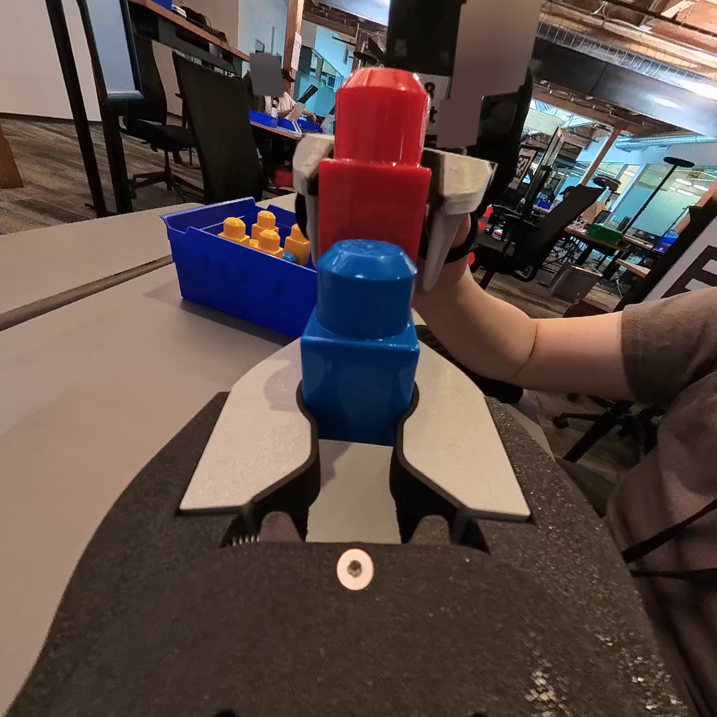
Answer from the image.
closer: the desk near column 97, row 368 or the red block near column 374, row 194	red block
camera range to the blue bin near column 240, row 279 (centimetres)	35.9
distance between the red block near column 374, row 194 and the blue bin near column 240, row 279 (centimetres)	31.2
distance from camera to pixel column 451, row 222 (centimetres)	11.7
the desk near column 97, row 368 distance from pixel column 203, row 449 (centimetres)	28.3
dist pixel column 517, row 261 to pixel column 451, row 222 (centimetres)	232.7
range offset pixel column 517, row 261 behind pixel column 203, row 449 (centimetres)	201.6
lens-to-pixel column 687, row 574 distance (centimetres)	23.6
